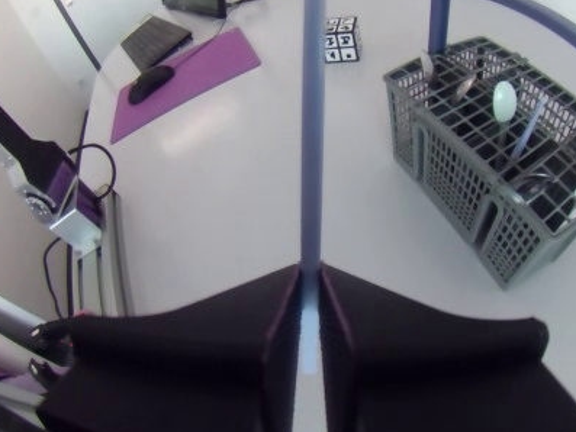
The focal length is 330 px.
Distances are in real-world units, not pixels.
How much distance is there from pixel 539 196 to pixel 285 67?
0.49 m

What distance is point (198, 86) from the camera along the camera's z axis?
1.985 ft

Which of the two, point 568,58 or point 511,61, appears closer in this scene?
point 511,61

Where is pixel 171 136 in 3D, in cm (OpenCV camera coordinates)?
(-20.4, -13.4, 54.0)

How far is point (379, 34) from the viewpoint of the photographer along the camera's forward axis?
54.0 cm

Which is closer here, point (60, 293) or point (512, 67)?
point (512, 67)

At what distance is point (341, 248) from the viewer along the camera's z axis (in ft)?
1.11

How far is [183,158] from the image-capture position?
496mm

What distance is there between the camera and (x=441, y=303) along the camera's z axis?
27.6 centimetres

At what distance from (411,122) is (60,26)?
2.88 m

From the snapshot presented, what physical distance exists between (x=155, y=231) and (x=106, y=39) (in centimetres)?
259.0

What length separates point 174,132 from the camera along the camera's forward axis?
0.55 meters

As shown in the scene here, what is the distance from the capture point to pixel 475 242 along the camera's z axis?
0.28m

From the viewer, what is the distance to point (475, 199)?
0.799ft

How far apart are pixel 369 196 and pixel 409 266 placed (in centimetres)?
9.5

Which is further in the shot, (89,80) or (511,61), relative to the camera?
(89,80)

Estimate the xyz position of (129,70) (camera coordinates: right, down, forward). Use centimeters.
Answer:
(-46.4, -40.4, 80.4)

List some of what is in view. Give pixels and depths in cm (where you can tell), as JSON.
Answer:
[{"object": "basket", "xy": [515, 150], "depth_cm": 19.1}, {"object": "blue utensil", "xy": [311, 113]}]
